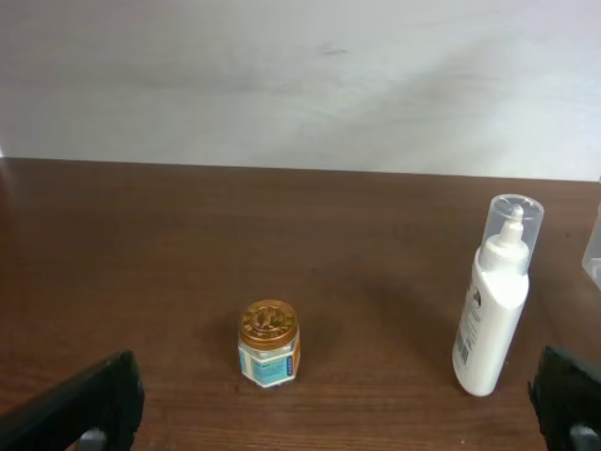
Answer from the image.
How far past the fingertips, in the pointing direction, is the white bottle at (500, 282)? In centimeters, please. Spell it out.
thirteen centimetres
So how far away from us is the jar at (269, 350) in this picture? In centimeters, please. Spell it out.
twenty-seven centimetres
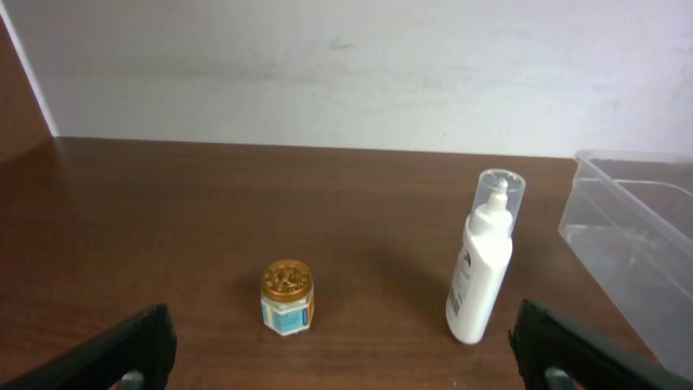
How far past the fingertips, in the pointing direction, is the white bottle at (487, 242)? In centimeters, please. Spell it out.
thirteen centimetres
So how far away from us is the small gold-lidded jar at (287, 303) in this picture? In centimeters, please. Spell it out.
twenty-seven centimetres
